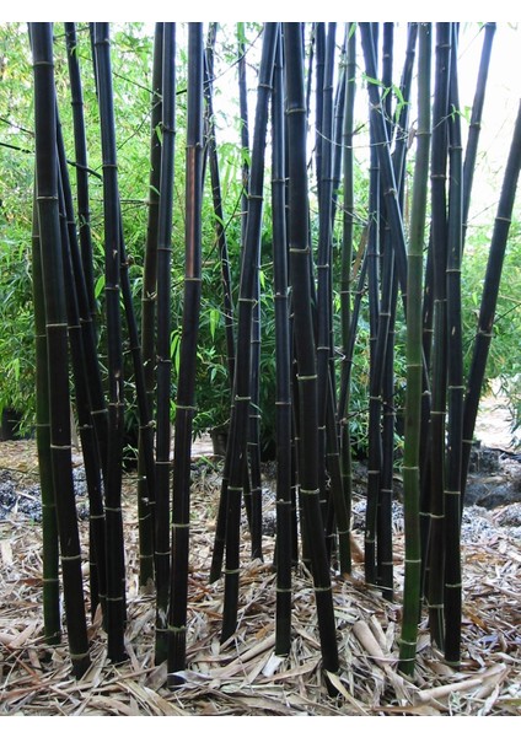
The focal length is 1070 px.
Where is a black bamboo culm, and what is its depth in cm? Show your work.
Location: (304, 343)
Edge pixels: (289, 23), (333, 672)
Span in pixels = sqrt((333 - 289)^2 + (672 - 23)^2) = 650 px
Real span: about 195.1 cm
Depth = focal length * real span / span in pixels = 1070 * 195.1 / 650 = 321.2 cm
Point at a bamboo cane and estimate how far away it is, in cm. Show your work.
Location: (187, 353)
Edge pixels: (177, 682), (197, 23)
Span in pixels = sqrt((197 - 177)^2 + (682 - 23)^2) = 659 px
Real span: about 205.0 cm
Depth = focal length * real span / span in pixels = 1070 * 205.0 / 659 = 332.9 cm
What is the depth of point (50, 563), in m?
3.637
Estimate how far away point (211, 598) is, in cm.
408.3
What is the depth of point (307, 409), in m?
3.271
